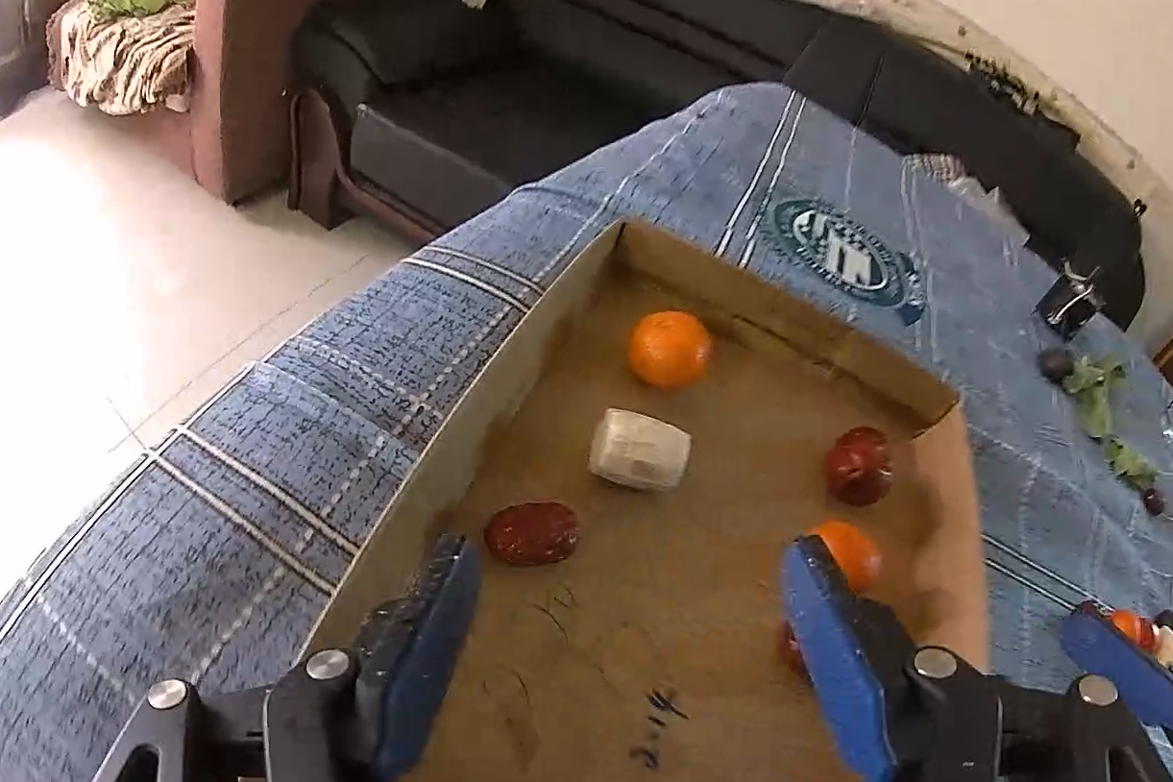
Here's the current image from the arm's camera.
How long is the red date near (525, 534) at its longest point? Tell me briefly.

I'd say 0.031 metres.

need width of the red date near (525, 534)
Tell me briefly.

Somewhere near 0.020 metres.

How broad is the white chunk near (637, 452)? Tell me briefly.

Maybe 0.034 metres.

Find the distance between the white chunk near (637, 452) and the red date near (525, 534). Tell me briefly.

It's about 0.049 metres.

